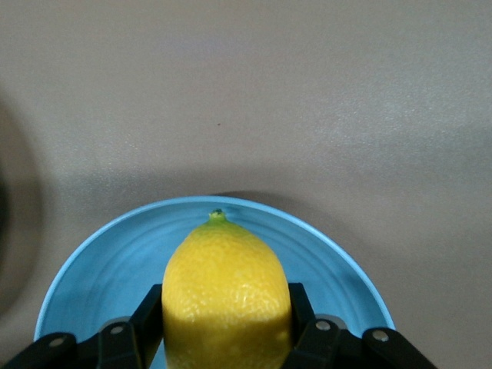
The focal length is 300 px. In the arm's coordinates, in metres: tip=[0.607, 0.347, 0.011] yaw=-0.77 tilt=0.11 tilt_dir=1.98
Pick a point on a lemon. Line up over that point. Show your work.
Lemon: pixel (225, 297)
Where the gripper would land: (228, 294)
Error right in the picture ~ 0.007 m
Error up in the picture ~ 0.019 m
Picture right, in the arm's axes = (cos(yaw), sin(yaw)) = (cos(-0.77), sin(-0.77)) = (0.718, -0.696)
Picture up, in the arm's axes = (-sin(yaw), cos(yaw)) = (0.696, 0.718)
Move = error right * picture right + error up * picture up = 0.007 * (0.718, -0.696) + 0.019 * (0.696, 0.718) = (0.018, 0.009) m
Goal = tip + move = (0.607, 0.347) + (0.018, 0.009) = (0.625, 0.356) m
Distance to move = sqrt(0.018**2 + 0.009**2) = 0.02012 m
Lined up to begin with (within 0.02 m)? 0.02012 >= 0.02, so no
